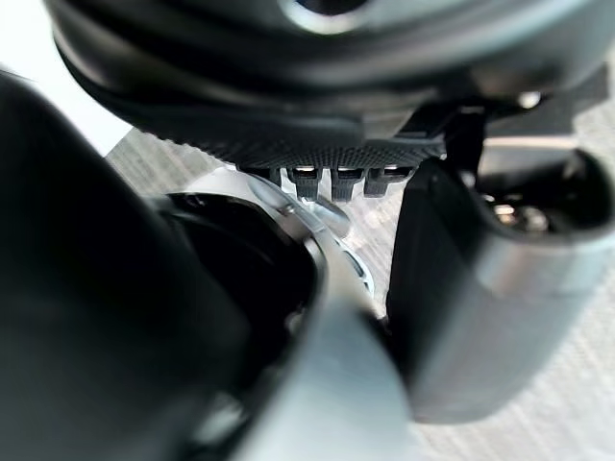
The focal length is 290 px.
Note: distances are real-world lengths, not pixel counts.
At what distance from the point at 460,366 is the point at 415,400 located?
17 mm

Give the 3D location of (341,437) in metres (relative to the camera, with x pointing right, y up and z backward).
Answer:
(0.004, -0.041, -0.061)

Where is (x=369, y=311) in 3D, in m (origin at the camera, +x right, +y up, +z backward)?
(0.014, -0.020, -0.085)

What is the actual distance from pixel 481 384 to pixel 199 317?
0.231 ft

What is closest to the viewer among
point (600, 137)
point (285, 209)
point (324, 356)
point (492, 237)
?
point (492, 237)

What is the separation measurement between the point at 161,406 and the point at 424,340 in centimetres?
5.8

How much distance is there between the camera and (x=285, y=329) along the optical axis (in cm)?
7.8

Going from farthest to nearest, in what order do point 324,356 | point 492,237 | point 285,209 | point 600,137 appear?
1. point 600,137
2. point 285,209
3. point 324,356
4. point 492,237

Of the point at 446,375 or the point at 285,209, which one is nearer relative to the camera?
the point at 446,375

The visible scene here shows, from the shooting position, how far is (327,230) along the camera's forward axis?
0.132 metres

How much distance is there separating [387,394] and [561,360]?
791 mm

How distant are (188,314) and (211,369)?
0.016 meters

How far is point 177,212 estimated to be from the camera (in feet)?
0.386

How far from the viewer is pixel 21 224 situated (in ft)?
0.166

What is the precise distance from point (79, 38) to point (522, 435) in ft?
3.120

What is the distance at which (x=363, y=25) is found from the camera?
0.133ft

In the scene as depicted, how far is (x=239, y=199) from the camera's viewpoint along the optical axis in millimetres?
141

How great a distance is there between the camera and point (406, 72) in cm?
4.5

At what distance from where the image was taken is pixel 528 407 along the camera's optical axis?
2.165 feet

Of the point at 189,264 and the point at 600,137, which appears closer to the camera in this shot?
the point at 189,264

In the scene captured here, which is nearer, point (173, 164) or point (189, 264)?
point (189, 264)

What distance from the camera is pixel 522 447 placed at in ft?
2.249

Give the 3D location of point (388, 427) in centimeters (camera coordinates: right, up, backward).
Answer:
(1.5, -4.0, -6.3)
